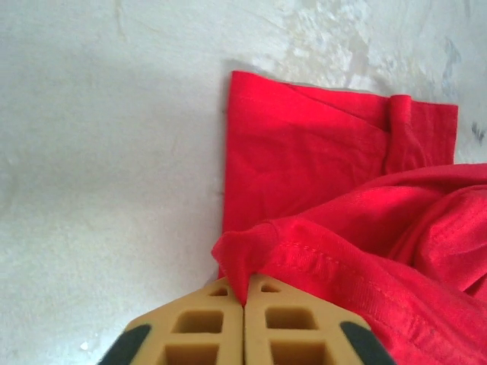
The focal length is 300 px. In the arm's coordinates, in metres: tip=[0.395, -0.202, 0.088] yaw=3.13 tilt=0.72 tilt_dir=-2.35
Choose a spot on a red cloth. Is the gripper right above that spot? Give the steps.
Red cloth: pixel (351, 207)
Spot straight below the gripper: (173, 251)
Gap right in the picture ≈ 0.076 m
Gap up in the picture ≈ 0.023 m
Picture right, in the arm's axes = (cos(yaw), sin(yaw)) = (cos(3.13), sin(3.13)) = (-1.000, 0.012)
Picture up, in the arm's axes = (-sin(yaw), cos(yaw)) = (-0.012, -1.000)
Move = gap right · picture right + gap up · picture up = 0.076 · (-1.000, 0.012) + 0.023 · (-0.012, -1.000) = (-0.076, -0.022) m
Target = tip + move = (0.395, -0.202) + (-0.076, -0.022) = (0.319, -0.224) m
Length of the move = √((-0.076)² + (-0.022)²) = 0.079 m
Lined up (within 0.02 m)? 0.079 ≥ 0.02, so no
